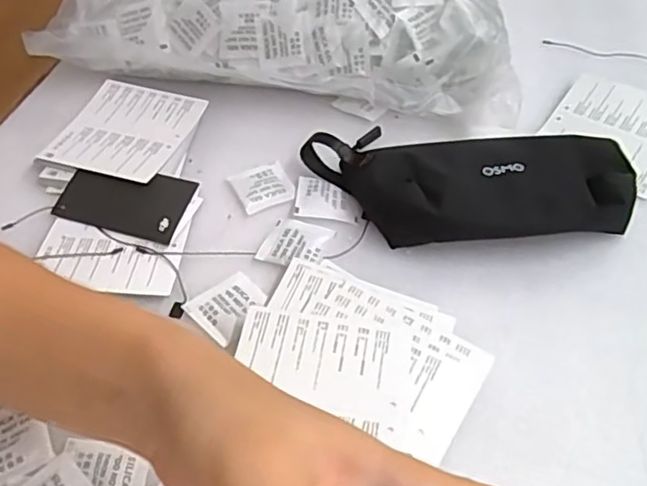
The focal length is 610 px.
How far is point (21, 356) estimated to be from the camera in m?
0.249

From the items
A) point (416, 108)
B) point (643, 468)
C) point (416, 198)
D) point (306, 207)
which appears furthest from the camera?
point (416, 108)

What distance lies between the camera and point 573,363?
0.342 meters

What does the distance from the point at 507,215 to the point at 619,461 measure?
141mm

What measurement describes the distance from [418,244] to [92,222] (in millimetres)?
215

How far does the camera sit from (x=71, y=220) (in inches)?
15.84

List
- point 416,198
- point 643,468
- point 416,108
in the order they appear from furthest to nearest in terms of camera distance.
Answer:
point 416,108 > point 416,198 > point 643,468

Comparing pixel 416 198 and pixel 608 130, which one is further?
pixel 608 130

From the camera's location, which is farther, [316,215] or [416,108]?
[416,108]

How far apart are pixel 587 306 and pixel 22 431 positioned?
1.046 ft

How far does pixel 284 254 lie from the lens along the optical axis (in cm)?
38.0

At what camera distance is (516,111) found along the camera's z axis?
439 mm

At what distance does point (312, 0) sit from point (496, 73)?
0.488 ft

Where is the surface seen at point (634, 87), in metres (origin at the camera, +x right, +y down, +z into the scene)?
(0.251, -0.126, 0.493)

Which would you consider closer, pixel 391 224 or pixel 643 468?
pixel 643 468

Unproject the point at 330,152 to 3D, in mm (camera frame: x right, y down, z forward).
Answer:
(5, -65, 436)

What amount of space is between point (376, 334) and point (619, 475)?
134mm

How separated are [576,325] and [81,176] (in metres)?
0.334

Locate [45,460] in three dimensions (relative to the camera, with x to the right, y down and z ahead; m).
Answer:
(-0.135, 0.105, 0.295)

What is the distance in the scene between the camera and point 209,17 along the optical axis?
460 mm

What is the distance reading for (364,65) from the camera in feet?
1.491

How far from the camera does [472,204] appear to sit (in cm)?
37.7

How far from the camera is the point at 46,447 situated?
0.979ft
